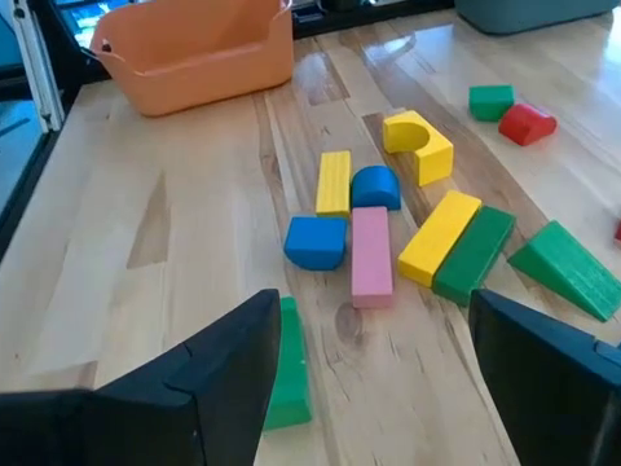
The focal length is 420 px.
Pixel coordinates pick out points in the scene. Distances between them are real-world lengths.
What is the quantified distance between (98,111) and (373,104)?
317 mm

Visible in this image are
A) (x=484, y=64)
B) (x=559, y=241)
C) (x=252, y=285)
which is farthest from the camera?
(x=484, y=64)

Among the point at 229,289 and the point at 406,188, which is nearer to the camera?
the point at 229,289

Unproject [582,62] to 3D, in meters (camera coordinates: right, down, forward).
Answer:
(0.284, -0.178, 0.417)

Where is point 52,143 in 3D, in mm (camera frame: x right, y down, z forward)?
(-275, -96, 467)

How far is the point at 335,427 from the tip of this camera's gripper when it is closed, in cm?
13.1

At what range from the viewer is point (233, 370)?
73 millimetres

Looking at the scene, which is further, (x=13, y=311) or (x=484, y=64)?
(x=484, y=64)

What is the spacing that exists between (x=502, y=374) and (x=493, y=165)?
27.9 cm

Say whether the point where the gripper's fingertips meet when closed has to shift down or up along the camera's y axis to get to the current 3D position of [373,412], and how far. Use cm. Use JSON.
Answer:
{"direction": "down", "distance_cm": 7.4}

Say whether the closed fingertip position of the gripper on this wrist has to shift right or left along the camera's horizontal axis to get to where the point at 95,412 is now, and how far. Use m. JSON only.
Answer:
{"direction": "left", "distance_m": 0.038}

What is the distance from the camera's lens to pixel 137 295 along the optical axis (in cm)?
29.6

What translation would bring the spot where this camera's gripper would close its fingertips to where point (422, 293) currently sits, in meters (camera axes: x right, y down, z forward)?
(0.052, 0.019, 0.150)

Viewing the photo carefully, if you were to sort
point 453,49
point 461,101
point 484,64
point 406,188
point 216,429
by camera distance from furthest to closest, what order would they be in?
point 453,49 → point 484,64 → point 461,101 → point 406,188 → point 216,429

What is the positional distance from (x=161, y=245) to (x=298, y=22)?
0.38 meters

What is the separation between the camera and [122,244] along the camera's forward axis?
0.34 m

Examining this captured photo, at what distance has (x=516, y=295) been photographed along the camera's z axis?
24.5cm

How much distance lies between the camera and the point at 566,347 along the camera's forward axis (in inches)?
2.71

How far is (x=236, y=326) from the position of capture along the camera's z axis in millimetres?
83

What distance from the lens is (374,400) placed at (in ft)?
0.72

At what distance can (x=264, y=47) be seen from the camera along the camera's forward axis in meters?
0.44

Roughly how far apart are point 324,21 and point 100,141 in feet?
1.05

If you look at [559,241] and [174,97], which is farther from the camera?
[174,97]

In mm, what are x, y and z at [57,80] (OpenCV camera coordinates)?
(-309, -186, 534)

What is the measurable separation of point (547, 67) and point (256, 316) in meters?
0.46

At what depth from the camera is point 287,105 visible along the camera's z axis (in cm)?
44.5

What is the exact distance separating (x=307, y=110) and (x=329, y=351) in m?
0.27
